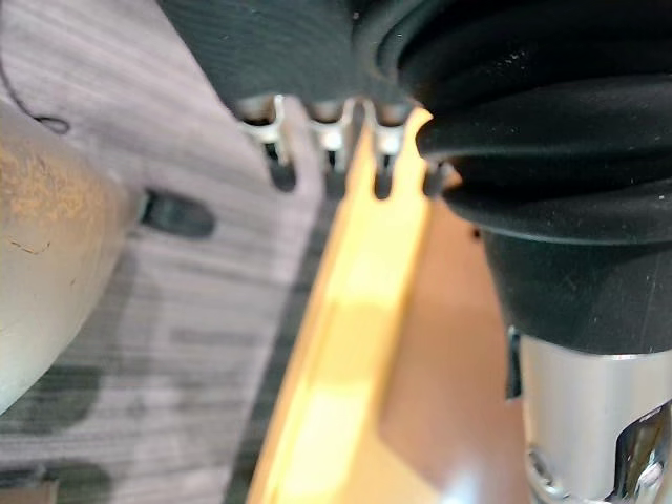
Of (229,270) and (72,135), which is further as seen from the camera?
(229,270)

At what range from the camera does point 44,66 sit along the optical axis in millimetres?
419

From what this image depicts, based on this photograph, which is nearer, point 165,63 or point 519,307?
point 519,307

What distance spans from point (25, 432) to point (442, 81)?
68.9 cm

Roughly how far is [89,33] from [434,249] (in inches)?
23.92

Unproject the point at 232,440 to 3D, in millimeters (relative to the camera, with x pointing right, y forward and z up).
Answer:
(-234, 655, -365)

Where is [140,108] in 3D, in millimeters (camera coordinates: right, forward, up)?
(-314, 484, 233)

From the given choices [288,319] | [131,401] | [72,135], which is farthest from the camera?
[288,319]

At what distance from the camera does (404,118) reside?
12.8cm

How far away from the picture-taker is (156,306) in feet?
1.76

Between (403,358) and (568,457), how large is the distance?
1.719 feet

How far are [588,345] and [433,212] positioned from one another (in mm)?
554

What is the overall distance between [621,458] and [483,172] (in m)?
0.06

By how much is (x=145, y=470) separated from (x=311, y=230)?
20.99 inches

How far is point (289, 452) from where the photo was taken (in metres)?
0.49

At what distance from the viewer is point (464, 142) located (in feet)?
0.20

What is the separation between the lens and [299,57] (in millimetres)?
90

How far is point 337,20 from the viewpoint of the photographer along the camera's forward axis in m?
0.07

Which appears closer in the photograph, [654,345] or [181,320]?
[654,345]

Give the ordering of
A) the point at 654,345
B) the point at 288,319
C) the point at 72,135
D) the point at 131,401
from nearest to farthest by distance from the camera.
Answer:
the point at 654,345 → the point at 72,135 → the point at 131,401 → the point at 288,319

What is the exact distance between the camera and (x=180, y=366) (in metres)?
0.57

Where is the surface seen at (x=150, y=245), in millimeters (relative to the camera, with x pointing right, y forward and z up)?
(-318, 517, 28)

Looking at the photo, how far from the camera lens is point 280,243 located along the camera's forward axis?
0.65m
